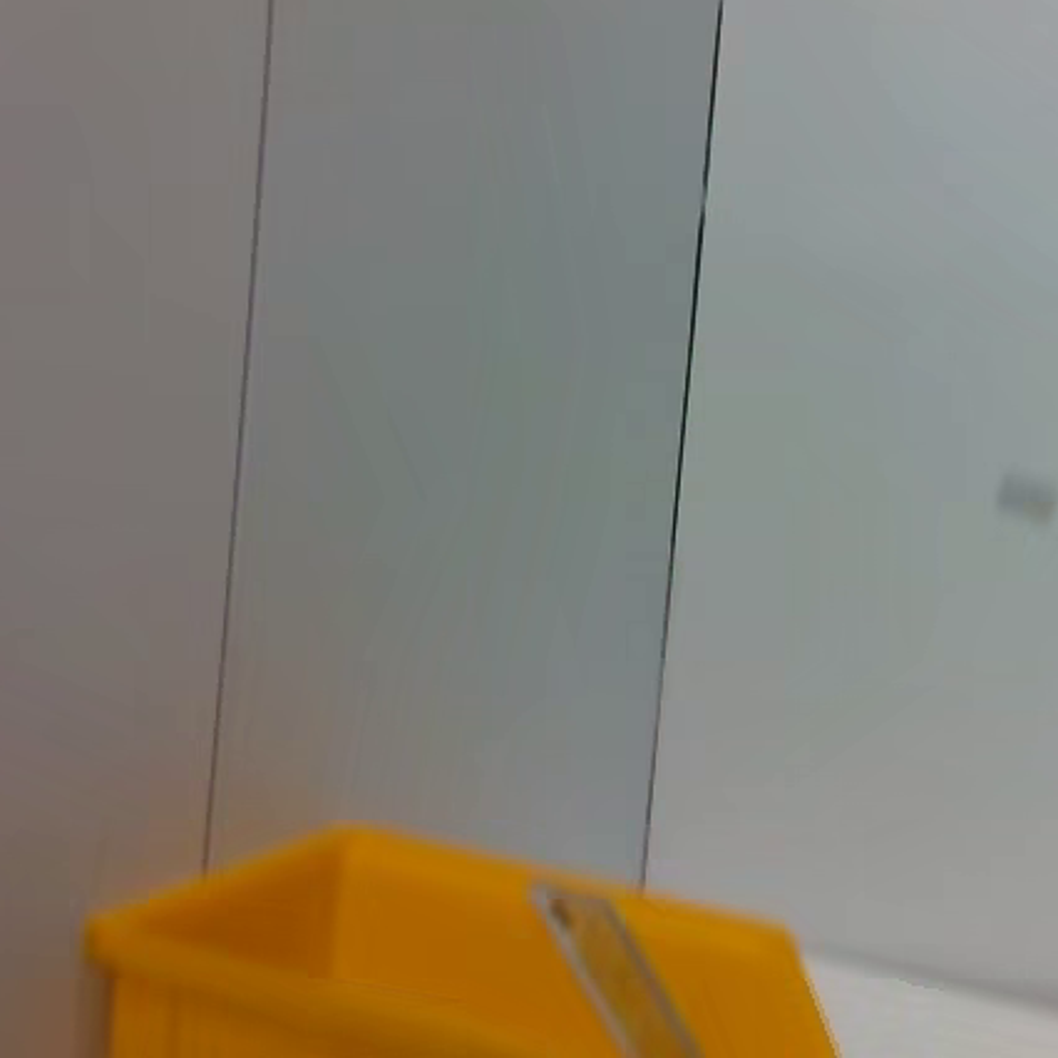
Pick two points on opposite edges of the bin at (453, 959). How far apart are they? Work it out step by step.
Physical size ≈ 22.7 cm
Edge pixels: (85, 942), (793, 942)
Apparent size = 793 − 85 = 708 px
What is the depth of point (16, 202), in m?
0.417
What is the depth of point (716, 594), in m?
0.868
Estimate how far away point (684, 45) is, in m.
0.821
